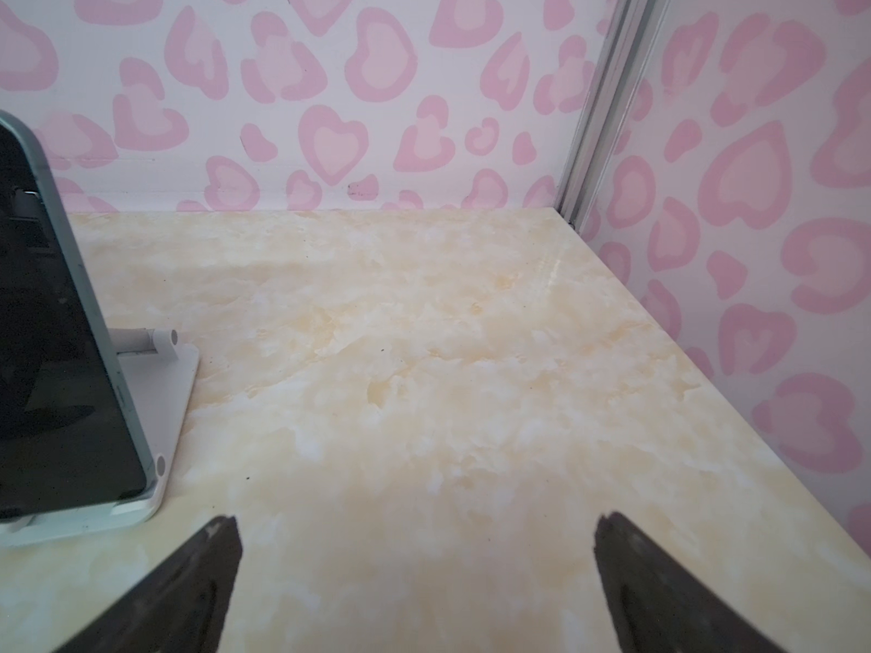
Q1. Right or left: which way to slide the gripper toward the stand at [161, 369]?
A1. left

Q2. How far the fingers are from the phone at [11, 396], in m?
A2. 0.162

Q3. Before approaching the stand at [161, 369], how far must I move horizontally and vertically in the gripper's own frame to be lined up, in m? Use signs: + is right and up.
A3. [-0.159, -0.036]

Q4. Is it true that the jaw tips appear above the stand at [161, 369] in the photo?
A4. no

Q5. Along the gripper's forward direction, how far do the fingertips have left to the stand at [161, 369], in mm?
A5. 129

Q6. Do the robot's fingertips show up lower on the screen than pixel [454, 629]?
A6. no

